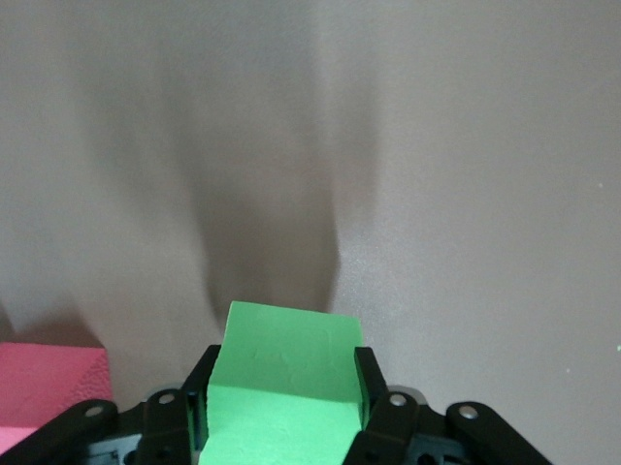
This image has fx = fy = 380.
### Estimate the distance between the camera and the spot at (556, 206). Roughly is fine. Reply in plain English.
The range from the camera to the spot at (556, 206) is 20 centimeters.

### Give the depth of the spot at (79, 243) relative to the camera. Roughly is fine. Reply in plain English.
Measured from the camera, the spot at (79, 243) is 20 centimeters away.

### In this picture, how far from the camera is the spot at (308, 278)? Roughly is fine. Reply in plain English.
From the viewpoint of this photo, the spot at (308, 278) is 21 centimeters away.

### What's the distance from my viewpoint to the spot at (581, 386)? Roughly is fine. Reply in plain English.
The spot at (581, 386) is at a depth of 24 centimeters.

### Along the viewing direction, how far away is the spot at (244, 275)? Roughly is fine. Reply in plain English.
The depth of the spot at (244, 275) is 21 centimeters.

### What's the depth to the spot at (399, 203)? Roughly is fine. Reply in plain English.
Relative to the camera, the spot at (399, 203) sits at a depth of 20 centimeters.

### Depth estimate for the spot at (453, 197), please. Roughly is fine. Reply in plain English.
The depth at the spot at (453, 197) is 20 centimeters.

